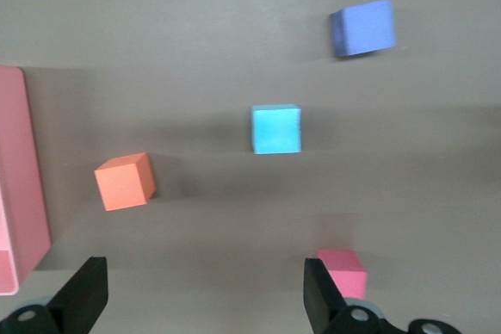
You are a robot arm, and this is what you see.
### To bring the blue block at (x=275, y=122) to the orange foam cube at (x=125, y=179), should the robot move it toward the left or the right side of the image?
left

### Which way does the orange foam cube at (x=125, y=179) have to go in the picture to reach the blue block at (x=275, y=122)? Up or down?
up

